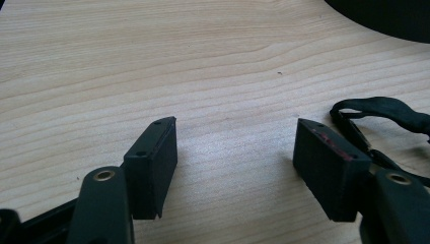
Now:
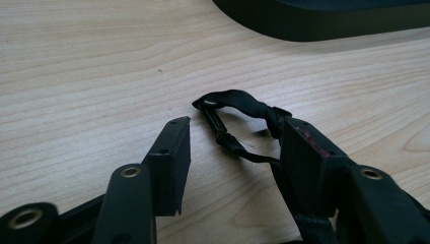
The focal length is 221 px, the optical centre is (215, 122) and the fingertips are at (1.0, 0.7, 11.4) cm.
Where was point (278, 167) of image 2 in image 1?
out of view
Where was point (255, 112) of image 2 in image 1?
[413, 124]
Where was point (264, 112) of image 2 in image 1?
[425, 124]
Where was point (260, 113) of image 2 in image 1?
[420, 125]
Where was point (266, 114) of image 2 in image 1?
[427, 127]
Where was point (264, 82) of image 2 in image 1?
[403, 91]
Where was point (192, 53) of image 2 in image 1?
[311, 55]
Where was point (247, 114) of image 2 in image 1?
[403, 126]
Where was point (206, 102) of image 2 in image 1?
[344, 109]
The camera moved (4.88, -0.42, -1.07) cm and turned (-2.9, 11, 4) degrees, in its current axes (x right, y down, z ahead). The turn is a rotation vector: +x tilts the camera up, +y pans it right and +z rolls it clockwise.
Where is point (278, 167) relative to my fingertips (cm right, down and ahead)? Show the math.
Match in image 1: out of view, so can't triangulate
Depth: about 10.7 cm
Right of the camera = (x - centre x) * depth / focal length = (278 - 215) * 10.7 / 221 = 3.1 cm
Down from the camera = (y - centre y) * depth / focal length = (167 - 122) * 10.7 / 221 = 2.2 cm
From the fingertips = (right, down, depth) - fingertips = (3.1, 2.2, 10.7) - (1.0, 0.7, 11.4) = (2.1, 1.5, -0.7) cm
Between the fingers? maybe
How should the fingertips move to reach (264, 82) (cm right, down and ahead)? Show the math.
Match in image 1: (403, 91)
Lens distortion: small
Without the rotation = (403, 91) rotated by (2.9, -11, -4) degrees = (338, 74)
Disparity in x = 338 - 264 = 74 px
Pixels from centre = 338 - 215 = 123 px
Depth = (focal length * move right - pixels from centre * move ahead) / disparity = (221 * 4.88 - 123 * (-1.07)) / 74 = (1078.48 - (-131.61)) / 74 = 1210.09 / 74 = 16.4 cm
Right of the camera = (x - centre x) * depth / focal length = (264 - 215) * 16.4 / 221 = 3.6 cm
Down from the camera = (y - centre y) * depth / focal length = (82 - 122) * 16.4 / 221 = -3.0 cm
From the fingertips = (right, down, depth) - fingertips = (3.6, -3.0, 16.4) - (1.0, 0.7, 11.4) = (2.6, -3.7, 5.0) cm
Between the fingers? no
